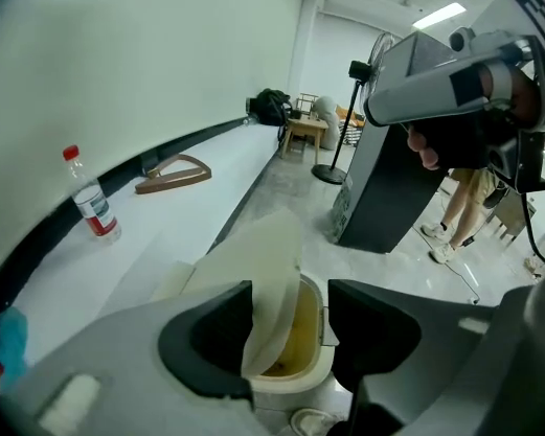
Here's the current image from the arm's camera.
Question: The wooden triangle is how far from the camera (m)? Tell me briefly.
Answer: The estimated depth of the wooden triangle from the camera is 0.494 m.

